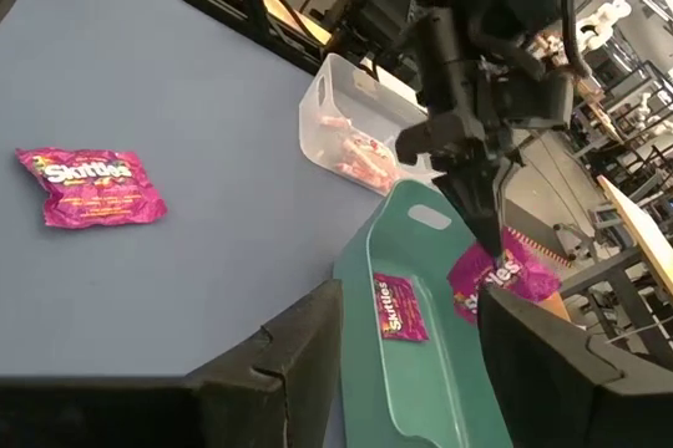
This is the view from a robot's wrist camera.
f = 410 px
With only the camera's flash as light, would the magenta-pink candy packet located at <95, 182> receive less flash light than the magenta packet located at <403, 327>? no
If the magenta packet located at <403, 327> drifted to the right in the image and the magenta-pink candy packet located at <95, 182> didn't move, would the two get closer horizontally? no
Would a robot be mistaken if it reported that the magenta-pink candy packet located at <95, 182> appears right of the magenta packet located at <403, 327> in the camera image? yes
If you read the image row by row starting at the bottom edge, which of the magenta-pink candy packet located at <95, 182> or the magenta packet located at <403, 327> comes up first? the magenta packet
